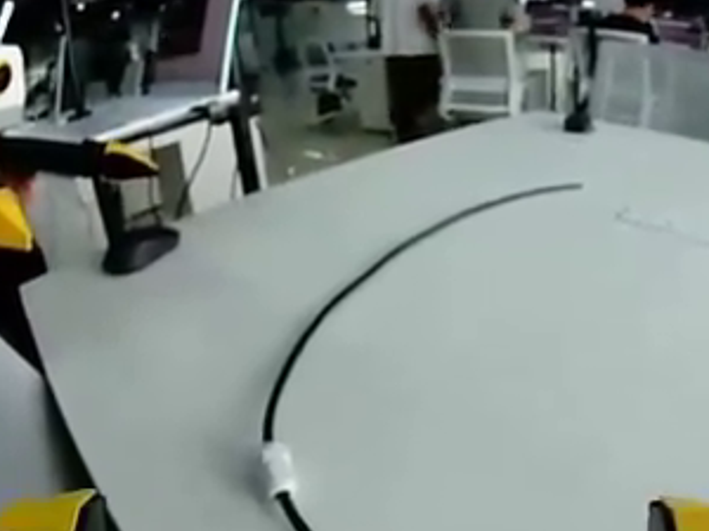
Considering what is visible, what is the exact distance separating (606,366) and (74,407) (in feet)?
1.23

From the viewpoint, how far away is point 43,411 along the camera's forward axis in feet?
1.04

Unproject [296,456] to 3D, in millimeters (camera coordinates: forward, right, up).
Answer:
(268, -33, -108)

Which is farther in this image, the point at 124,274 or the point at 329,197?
the point at 329,197

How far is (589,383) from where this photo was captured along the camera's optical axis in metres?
0.29

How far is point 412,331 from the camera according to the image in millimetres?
371

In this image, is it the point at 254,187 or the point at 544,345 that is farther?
the point at 254,187

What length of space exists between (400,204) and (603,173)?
13.31 inches

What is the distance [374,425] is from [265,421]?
64mm

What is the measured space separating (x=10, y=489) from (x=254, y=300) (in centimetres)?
26.2

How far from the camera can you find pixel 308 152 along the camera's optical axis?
13.333 feet

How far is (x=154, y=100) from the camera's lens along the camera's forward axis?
73.3 cm

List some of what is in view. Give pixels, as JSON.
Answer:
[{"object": "small light-coloured cable gland", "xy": [280, 473]}]

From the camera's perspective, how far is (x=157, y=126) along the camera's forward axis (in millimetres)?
588

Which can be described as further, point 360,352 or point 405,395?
point 360,352

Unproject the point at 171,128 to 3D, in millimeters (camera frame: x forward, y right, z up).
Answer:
(602, -238, 177)

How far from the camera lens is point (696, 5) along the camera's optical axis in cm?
232.8

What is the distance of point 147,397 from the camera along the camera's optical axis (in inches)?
12.63
